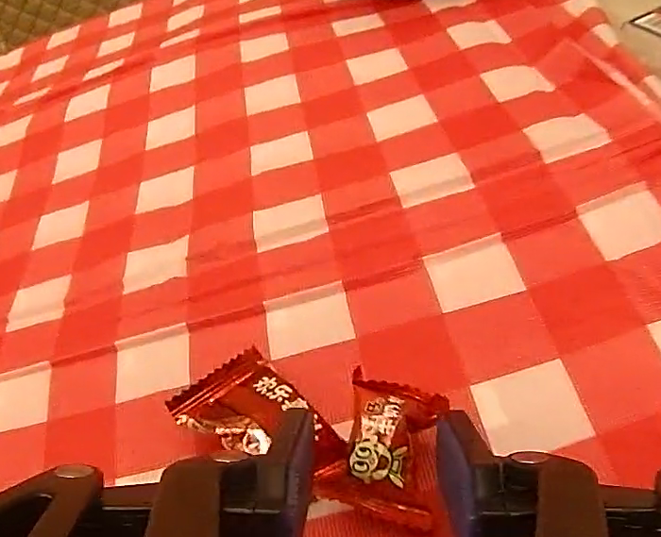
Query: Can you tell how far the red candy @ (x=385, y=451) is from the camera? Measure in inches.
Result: 6.8
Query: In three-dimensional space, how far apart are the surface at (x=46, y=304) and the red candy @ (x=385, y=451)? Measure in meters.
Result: 0.168
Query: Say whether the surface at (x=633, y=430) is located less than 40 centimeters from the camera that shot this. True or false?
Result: true
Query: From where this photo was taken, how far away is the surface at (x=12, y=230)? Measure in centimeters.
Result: 32.6
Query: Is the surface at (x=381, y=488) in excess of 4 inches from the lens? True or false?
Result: true
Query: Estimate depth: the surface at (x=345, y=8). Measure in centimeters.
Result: 41.2
